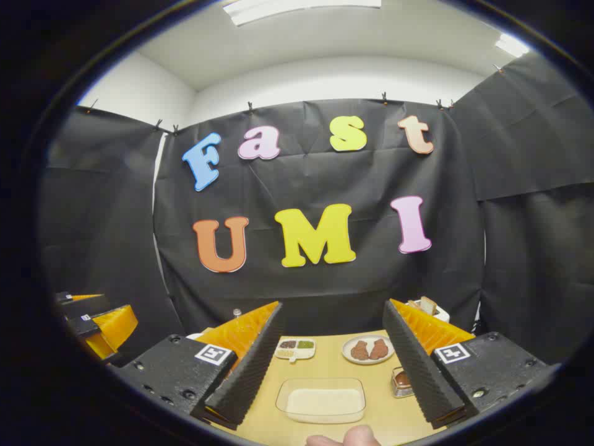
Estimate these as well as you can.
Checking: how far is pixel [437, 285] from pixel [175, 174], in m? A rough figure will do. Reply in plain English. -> The actual distance between pixel [437, 285] and pixel [175, 174] is close to 1.56 metres.
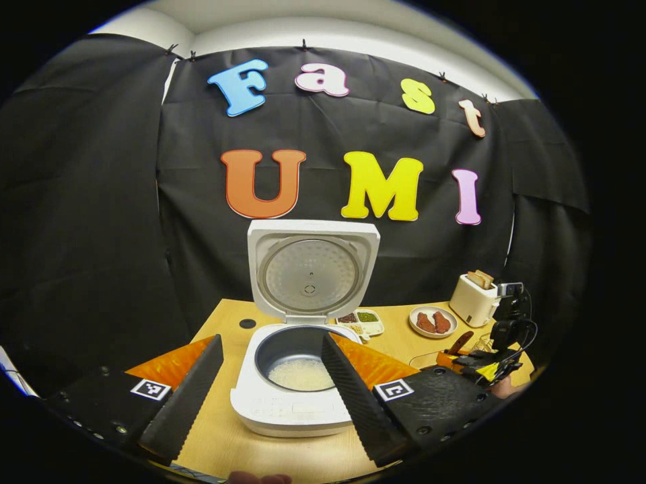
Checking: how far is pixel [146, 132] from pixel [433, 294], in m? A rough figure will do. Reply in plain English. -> The actual distance between pixel [146, 132] and pixel [433, 294] is close to 1.41 metres.
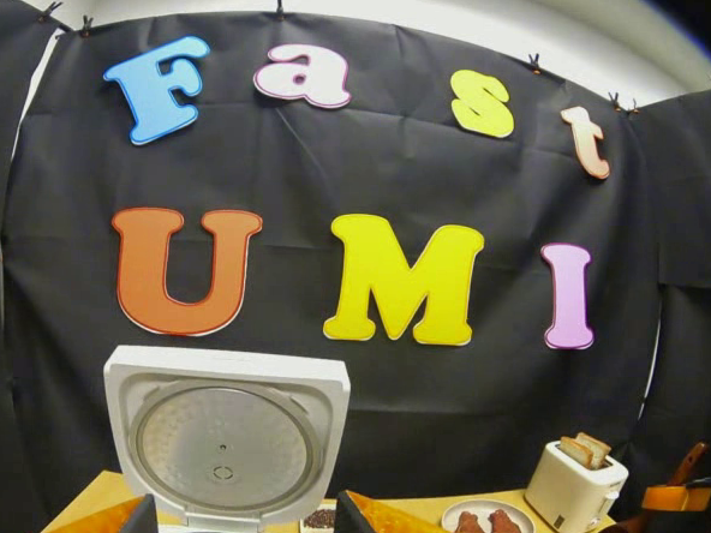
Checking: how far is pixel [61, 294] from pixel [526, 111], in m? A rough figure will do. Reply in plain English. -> The actual distance between pixel [61, 294] and pixel [526, 111] is close to 1.23 metres.
